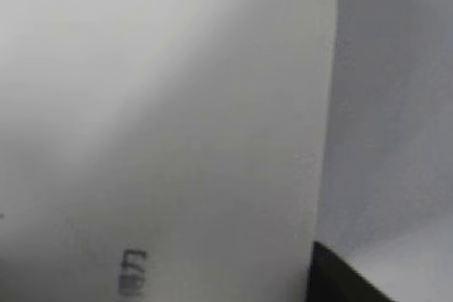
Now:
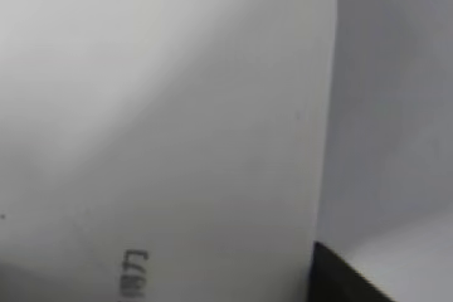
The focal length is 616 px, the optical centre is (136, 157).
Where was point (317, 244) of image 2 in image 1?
on the gripper
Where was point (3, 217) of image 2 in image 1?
moved
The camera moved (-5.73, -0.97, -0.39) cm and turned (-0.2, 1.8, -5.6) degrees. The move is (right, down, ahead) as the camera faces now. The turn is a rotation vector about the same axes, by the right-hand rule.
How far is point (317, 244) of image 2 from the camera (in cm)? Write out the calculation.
In image 1: it moves with the camera, so can't triangulate
Depth by eye ~ 11.5 cm
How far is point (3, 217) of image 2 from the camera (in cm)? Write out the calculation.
In image 1: it moved, so can't triangulate
Depth by eye ~ 11.2 cm
